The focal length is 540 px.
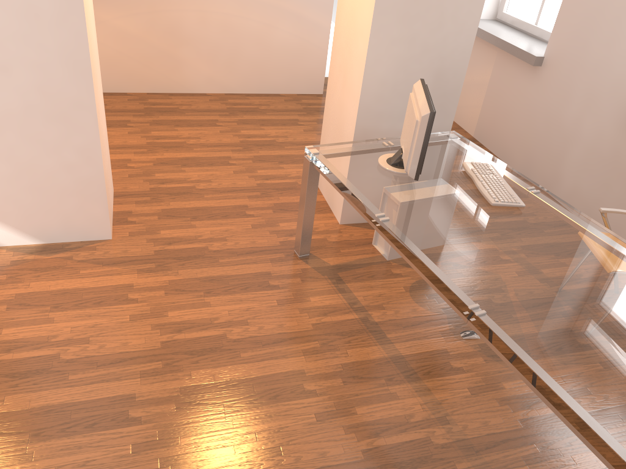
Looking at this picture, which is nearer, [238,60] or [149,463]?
[149,463]

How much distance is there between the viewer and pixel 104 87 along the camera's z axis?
545cm

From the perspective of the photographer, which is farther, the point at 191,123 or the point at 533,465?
the point at 191,123

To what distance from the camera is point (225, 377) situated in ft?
8.55

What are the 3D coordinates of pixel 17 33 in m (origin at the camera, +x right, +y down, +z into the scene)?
(-1.45, -0.99, 2.65)

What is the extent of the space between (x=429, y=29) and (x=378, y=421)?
2.24m

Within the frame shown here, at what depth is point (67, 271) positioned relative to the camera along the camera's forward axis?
3129mm

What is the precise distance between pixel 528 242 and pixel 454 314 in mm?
821

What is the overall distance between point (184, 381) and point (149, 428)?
28cm

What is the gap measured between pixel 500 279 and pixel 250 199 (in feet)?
7.30

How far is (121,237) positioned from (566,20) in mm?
3702

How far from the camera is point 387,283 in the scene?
3353mm

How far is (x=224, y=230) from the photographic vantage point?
3.65m

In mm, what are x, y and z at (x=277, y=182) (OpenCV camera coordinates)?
(-278, -414, 4291)

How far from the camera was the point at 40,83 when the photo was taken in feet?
9.21

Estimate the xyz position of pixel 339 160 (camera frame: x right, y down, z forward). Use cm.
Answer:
(15, -41, 300)

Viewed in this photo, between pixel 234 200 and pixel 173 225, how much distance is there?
0.53 meters

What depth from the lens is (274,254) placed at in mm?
3481

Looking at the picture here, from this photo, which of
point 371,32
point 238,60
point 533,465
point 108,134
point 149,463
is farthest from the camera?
point 238,60

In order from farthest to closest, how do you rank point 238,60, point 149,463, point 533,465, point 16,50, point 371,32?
point 238,60, point 371,32, point 16,50, point 533,465, point 149,463

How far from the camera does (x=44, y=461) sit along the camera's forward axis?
84.8 inches

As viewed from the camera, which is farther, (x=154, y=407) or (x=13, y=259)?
(x=13, y=259)

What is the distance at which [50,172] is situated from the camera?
308 cm
